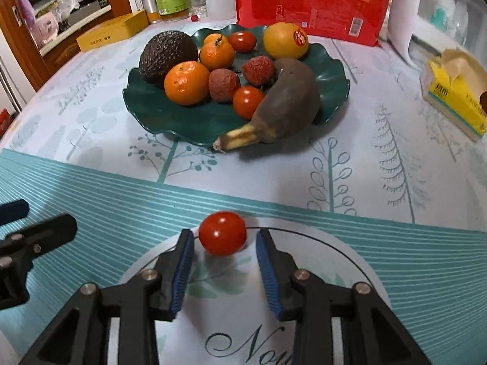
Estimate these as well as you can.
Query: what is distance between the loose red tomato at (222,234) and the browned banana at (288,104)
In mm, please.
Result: 85 millimeters
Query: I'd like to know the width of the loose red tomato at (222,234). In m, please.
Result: 0.027 meters
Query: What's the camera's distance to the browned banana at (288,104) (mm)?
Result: 118 millimeters
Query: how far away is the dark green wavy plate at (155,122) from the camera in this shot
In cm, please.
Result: 16.5 centimeters
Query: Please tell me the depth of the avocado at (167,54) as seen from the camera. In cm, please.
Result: 18.1 centimeters
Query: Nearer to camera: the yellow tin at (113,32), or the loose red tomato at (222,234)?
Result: The loose red tomato
